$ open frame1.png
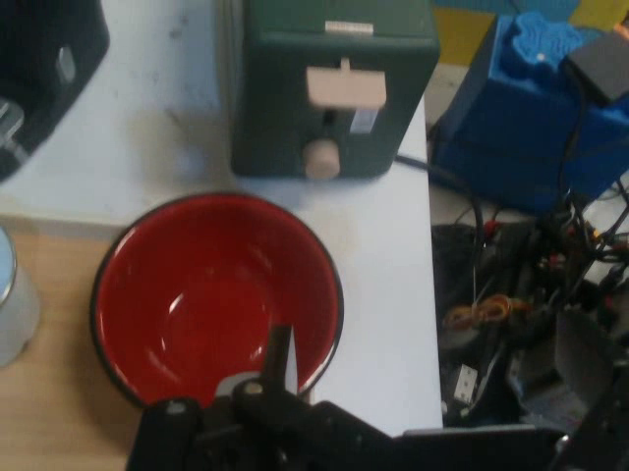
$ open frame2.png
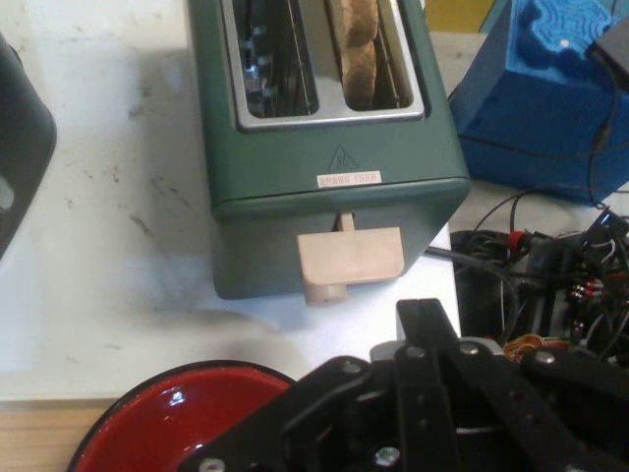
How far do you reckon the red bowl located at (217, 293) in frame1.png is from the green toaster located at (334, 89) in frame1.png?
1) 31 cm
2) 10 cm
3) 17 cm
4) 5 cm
3)
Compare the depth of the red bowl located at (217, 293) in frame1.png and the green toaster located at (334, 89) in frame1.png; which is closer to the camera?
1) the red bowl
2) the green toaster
2)
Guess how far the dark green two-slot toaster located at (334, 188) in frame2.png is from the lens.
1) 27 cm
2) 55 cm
1)
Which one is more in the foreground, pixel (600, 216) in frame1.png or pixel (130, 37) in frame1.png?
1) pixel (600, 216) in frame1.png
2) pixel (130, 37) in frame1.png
2)
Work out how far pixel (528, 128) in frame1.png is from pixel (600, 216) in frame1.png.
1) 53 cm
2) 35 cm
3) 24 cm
2)
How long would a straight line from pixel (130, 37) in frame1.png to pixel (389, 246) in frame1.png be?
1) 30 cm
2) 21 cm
1)
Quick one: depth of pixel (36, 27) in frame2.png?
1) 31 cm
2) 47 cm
2)
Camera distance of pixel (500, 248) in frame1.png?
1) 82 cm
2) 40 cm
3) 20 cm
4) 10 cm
1)
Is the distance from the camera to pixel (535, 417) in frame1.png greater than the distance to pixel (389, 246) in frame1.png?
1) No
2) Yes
2)
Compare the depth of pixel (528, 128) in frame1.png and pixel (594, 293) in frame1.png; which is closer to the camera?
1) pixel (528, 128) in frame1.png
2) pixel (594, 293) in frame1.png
2)
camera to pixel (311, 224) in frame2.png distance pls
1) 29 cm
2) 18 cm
1)
